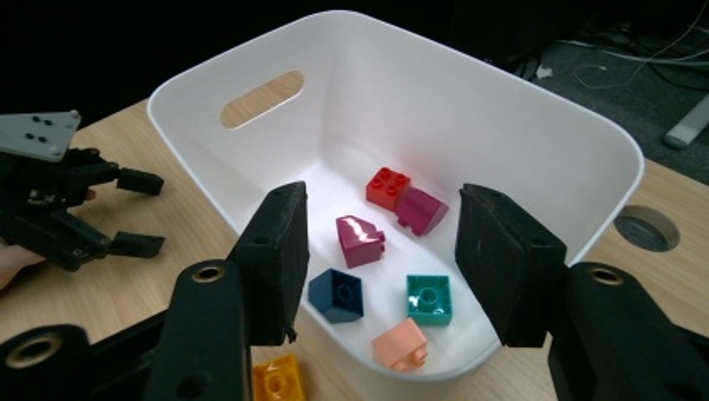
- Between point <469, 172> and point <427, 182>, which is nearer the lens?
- Point <469, 172>.
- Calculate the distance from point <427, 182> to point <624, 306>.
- 28.6cm.
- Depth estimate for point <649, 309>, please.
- 6.1cm.
